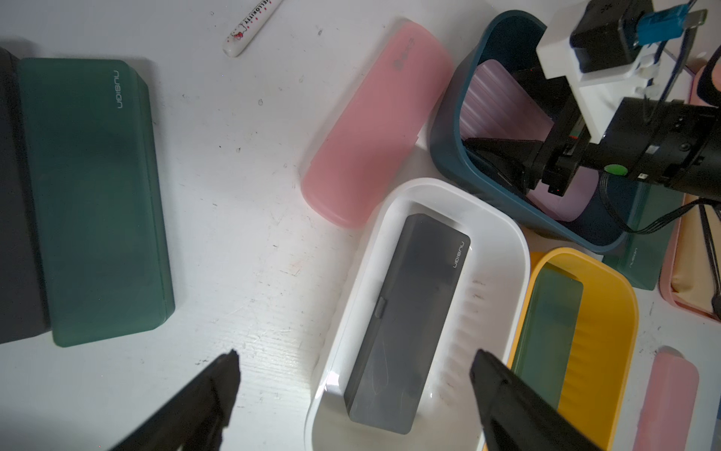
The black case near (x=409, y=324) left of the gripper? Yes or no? no
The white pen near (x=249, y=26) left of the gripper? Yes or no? yes
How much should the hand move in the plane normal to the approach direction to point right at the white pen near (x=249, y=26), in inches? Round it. The in-plane displacement from the gripper axis to the white pen near (x=249, y=26) amounts to 4 inches to the left and 5 inches up.
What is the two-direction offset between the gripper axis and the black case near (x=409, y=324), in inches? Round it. Move 2 inches to the right and 4 inches down.
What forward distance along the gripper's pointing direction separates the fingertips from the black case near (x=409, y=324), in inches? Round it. Something like 5 inches.
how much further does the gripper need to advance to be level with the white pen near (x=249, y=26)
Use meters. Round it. The white pen near (x=249, y=26) is 0.22 meters ahead.
